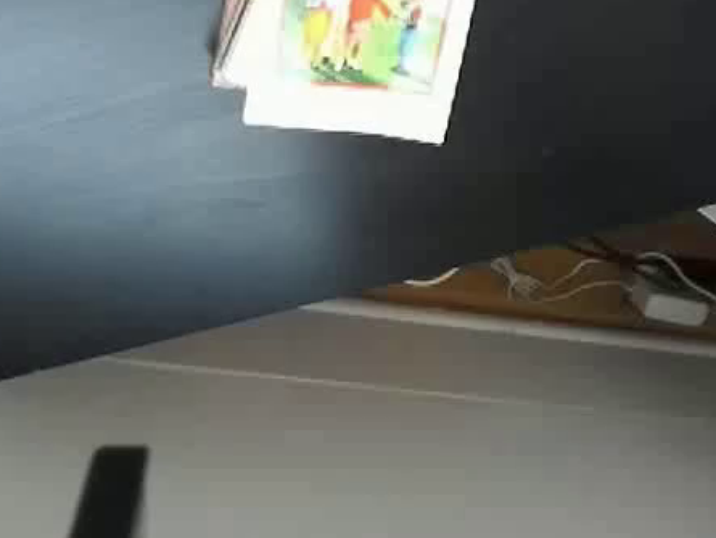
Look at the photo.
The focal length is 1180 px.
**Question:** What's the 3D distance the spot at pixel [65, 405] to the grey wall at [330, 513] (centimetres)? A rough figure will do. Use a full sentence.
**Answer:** From the spot at pixel [65, 405] to the grey wall at [330, 513] it is 29 cm.

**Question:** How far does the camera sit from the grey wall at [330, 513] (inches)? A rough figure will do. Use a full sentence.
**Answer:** Looking through the camera, the grey wall at [330, 513] is about 45 in away.

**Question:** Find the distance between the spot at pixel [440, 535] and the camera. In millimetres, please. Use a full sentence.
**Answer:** The range from the camera to the spot at pixel [440, 535] is 1170 mm.

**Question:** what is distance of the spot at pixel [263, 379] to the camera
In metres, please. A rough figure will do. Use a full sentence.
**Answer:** The spot at pixel [263, 379] is at a depth of 1.32 m.

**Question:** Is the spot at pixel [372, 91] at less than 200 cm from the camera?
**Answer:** yes

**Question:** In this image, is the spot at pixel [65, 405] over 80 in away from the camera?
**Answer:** no

